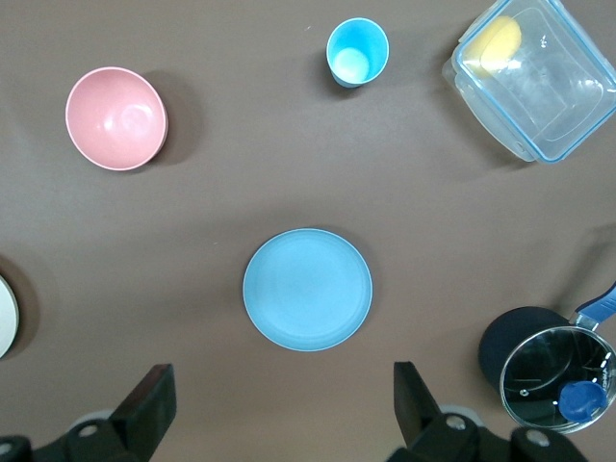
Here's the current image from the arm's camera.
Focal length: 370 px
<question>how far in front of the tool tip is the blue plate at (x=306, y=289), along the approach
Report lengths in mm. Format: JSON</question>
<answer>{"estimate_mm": 427}</answer>
